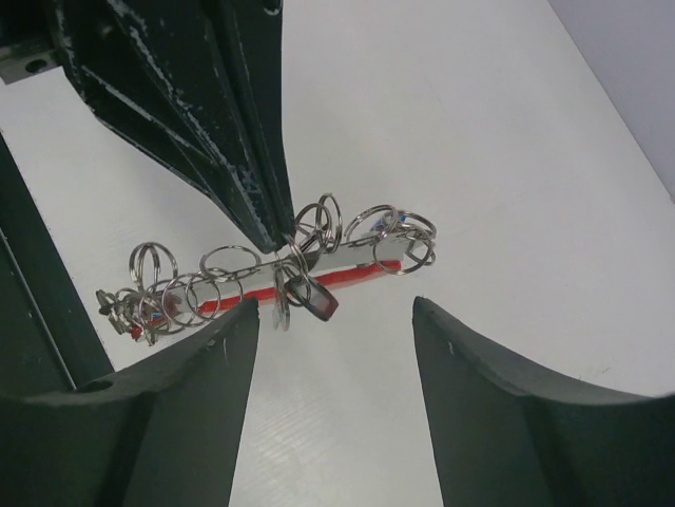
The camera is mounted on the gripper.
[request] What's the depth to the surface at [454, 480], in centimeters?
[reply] Around 9.9 centimeters.
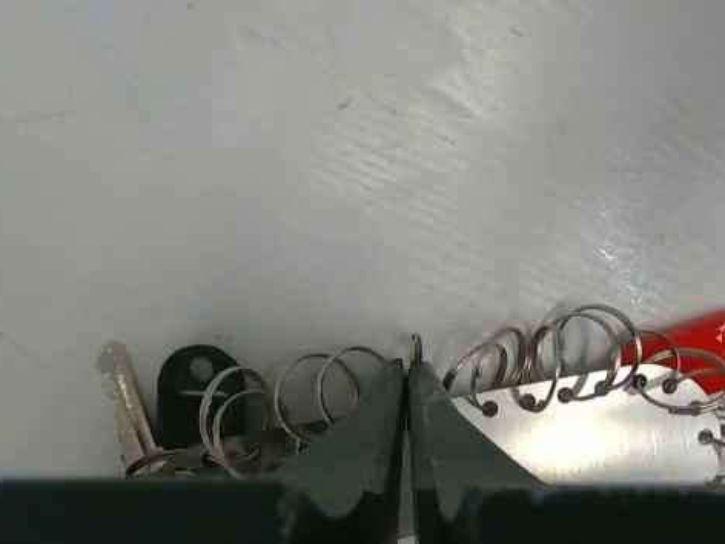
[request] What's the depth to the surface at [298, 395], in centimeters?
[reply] Around 15.4 centimeters.
